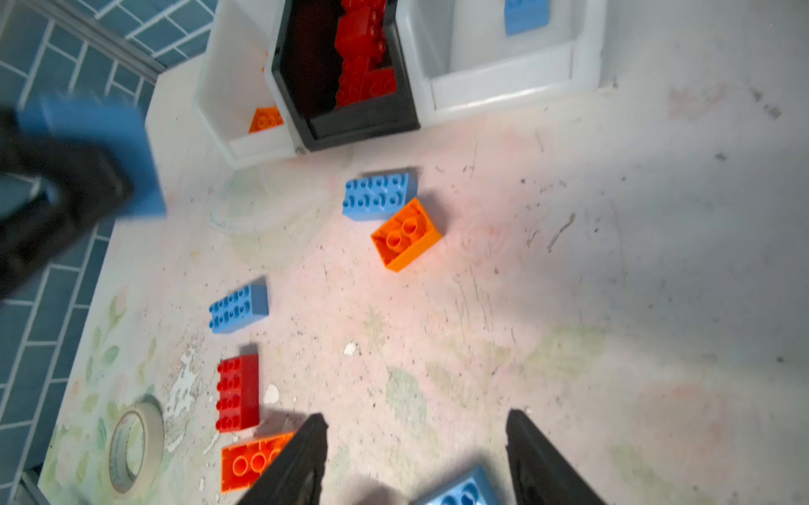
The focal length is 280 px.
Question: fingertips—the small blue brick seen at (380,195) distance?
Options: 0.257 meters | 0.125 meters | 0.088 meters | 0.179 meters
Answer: 0.179 meters

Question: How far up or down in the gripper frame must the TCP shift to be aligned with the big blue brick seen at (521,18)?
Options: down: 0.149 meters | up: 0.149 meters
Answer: up: 0.149 meters

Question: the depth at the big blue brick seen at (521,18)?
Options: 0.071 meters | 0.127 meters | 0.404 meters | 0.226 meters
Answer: 0.226 meters

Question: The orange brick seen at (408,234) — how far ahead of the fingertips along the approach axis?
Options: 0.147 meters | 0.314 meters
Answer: 0.147 meters

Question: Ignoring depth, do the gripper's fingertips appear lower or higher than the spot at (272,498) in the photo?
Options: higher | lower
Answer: higher

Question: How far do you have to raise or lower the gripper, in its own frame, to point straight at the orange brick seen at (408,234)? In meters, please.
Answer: up: 0.006 meters

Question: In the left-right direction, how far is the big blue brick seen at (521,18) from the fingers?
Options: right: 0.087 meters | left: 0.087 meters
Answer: right: 0.087 meters

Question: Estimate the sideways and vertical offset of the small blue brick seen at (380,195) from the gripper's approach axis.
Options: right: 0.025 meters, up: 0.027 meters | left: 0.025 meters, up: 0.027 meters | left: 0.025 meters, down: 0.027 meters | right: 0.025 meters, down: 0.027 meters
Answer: left: 0.025 meters, up: 0.027 meters

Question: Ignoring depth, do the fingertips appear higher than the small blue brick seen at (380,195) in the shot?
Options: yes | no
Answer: no

